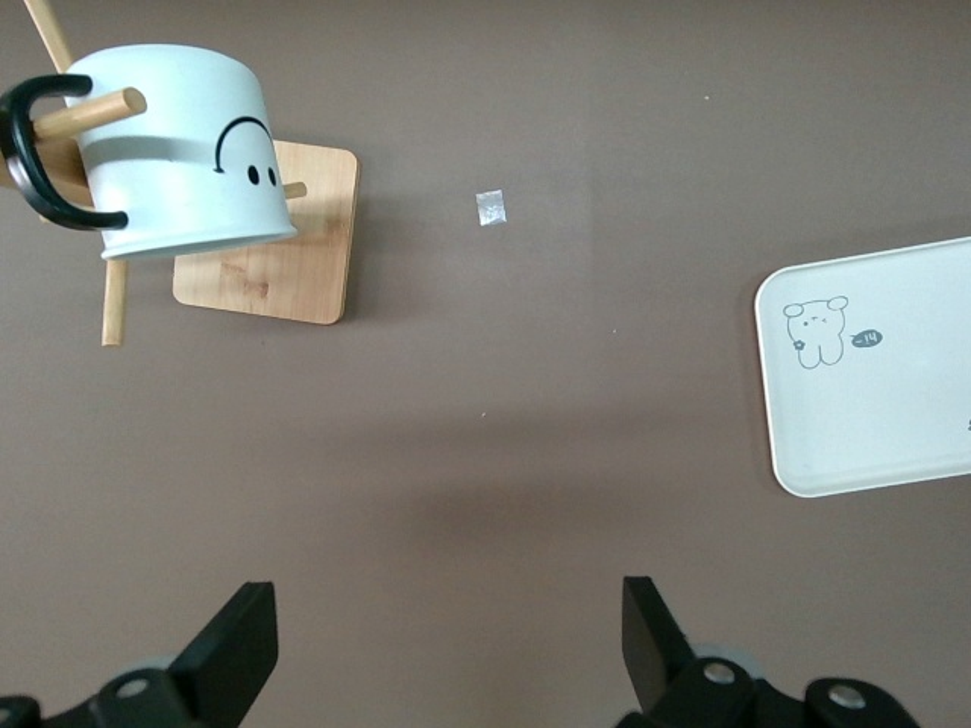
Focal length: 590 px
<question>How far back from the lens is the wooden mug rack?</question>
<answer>About 21.5 inches.</answer>
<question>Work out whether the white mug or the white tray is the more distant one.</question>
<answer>The white tray.</answer>
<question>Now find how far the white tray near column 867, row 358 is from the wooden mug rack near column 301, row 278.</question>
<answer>About 21.0 inches.</answer>
